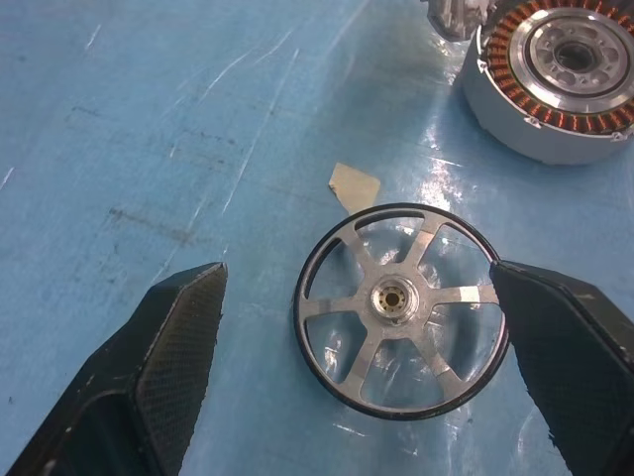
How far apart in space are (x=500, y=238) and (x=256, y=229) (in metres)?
0.115

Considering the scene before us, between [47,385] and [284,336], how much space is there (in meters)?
0.111

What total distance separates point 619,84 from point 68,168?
26.8cm

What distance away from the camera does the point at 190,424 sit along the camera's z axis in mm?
80

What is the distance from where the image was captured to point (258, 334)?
171 mm

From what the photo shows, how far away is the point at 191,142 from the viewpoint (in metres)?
0.204

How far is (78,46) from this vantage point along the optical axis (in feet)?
0.749

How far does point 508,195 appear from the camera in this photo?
0.185 metres

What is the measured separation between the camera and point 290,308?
17.4 centimetres

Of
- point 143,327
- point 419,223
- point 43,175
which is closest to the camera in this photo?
point 143,327

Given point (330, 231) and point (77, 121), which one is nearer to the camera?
point (330, 231)

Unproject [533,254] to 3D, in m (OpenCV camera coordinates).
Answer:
(0.099, 0.005, 0.176)

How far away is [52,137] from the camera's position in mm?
212

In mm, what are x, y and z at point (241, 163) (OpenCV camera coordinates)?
(-39, -40, 198)

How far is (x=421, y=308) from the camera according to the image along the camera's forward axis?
14.6 centimetres

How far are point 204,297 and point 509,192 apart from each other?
15.7 cm

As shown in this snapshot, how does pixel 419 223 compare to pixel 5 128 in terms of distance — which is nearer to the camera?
pixel 419 223

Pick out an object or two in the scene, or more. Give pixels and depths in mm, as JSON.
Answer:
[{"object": "small pale scrap", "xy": [354, 185], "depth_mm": 190}]
